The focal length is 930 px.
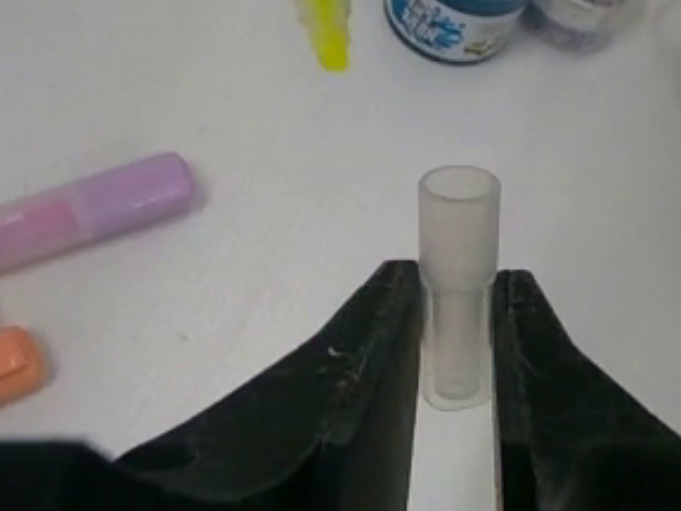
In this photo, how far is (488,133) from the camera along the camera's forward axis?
0.432 m

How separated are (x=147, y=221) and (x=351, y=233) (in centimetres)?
8.2

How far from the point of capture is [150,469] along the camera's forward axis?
7.3cm

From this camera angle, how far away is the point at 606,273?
41.5cm

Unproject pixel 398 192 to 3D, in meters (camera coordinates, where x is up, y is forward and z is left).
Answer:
(0.028, 0.410, -0.026)

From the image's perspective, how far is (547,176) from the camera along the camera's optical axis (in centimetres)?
42.9

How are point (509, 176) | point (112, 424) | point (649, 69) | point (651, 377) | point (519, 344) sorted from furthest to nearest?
point (649, 69), point (509, 176), point (651, 377), point (112, 424), point (519, 344)

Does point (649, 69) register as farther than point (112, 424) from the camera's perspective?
Yes

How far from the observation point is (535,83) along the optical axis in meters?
0.449

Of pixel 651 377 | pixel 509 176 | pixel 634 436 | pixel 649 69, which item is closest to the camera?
pixel 634 436

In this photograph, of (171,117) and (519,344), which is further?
(171,117)

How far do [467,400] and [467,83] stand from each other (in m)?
0.301

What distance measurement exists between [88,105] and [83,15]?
4.6 cm

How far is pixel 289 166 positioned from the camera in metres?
0.404

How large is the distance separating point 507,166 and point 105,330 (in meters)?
0.188

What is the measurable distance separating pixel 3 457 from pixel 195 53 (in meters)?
0.395

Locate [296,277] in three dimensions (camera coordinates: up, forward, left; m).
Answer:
(-0.009, 0.385, 0.016)

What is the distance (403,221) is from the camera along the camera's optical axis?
40.5 cm

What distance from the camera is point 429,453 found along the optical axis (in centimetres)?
36.7

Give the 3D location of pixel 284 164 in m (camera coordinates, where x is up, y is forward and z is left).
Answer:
(0.040, 0.404, 0.023)

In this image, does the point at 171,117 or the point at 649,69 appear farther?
the point at 649,69

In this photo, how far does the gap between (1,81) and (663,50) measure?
0.323m

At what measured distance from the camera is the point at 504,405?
0.296 ft
